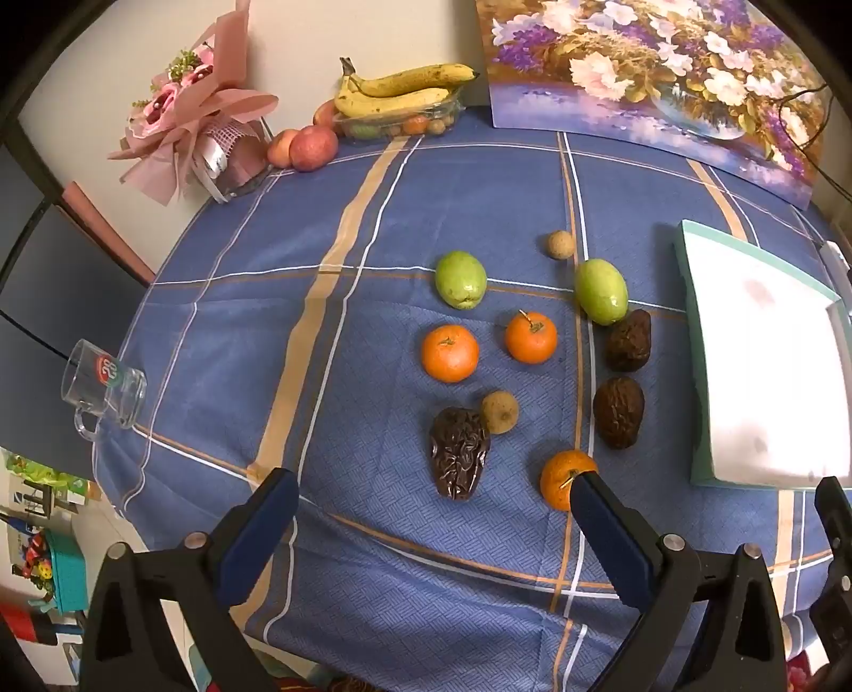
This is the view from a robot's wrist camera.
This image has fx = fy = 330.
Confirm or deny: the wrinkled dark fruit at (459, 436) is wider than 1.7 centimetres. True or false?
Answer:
true
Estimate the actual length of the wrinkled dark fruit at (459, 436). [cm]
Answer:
5.6
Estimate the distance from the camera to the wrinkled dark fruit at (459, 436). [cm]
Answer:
19.1
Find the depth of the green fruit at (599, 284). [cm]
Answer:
20.0
